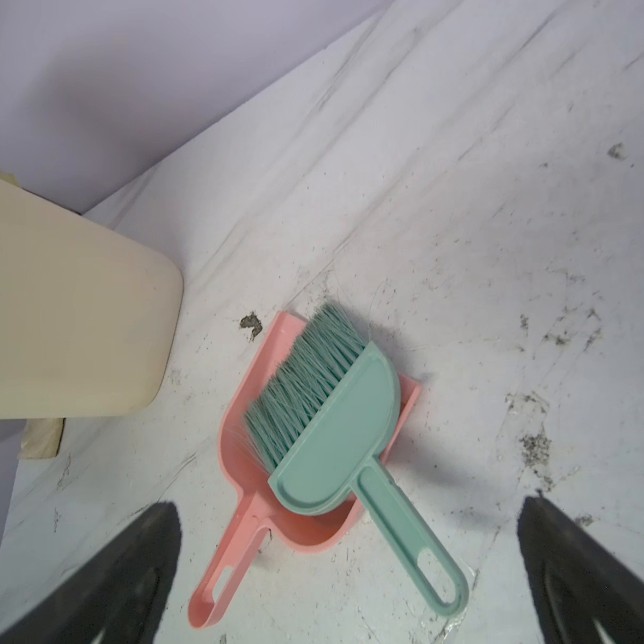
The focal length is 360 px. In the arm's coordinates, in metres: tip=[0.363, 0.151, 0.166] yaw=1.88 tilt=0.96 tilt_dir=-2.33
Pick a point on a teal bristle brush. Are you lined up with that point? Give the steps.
Teal bristle brush: at (337, 423)
Going straight down, the gripper lands at: (485, 477)
Gap right in the image ≈ -0.088 m
Gap up in the image ≈ 0.030 m
Image right, in the arm's axes = (cos(yaw), sin(yaw)) = (cos(1.88), sin(1.88)) = (-0.304, 0.953)
Image up, in the arm's axes = (-sin(yaw), cos(yaw)) = (-0.953, -0.304)
Move = gap right · image right + gap up · image up = -0.088 · (-0.304, 0.953) + 0.030 · (-0.953, -0.304) = (-0.002, -0.093) m
Goal = tip + move = (0.363, 0.151) + (-0.002, -0.093) = (0.361, 0.058) m
Distance to move = √((-0.002)² + (-0.093)²) = 0.093 m
Lined up (within 0.02 m)? 0.093 ≥ 0.02, so no
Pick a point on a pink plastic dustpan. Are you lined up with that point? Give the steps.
Pink plastic dustpan: at (236, 423)
Going straight down, the gripper lands at: (485, 477)
Gap right in the image ≈ -0.193 m
Gap up in the image ≈ 0.034 m
Image right, in the arm's axes = (cos(yaw), sin(yaw)) = (cos(1.88), sin(1.88)) = (-0.304, 0.953)
Image up, in the arm's axes = (-sin(yaw), cos(yaw)) = (-0.953, -0.304)
Move = gap right · image right + gap up · image up = -0.193 · (-0.304, 0.953) + 0.034 · (-0.953, -0.304) = (0.026, -0.194) m
Goal = tip + move = (0.363, 0.151) + (0.026, -0.194) = (0.389, -0.043) m
Distance to move = √(0.026² + (-0.194)²) = 0.196 m
Lined up (within 0.02 m)? 0.196 ≥ 0.02, so no
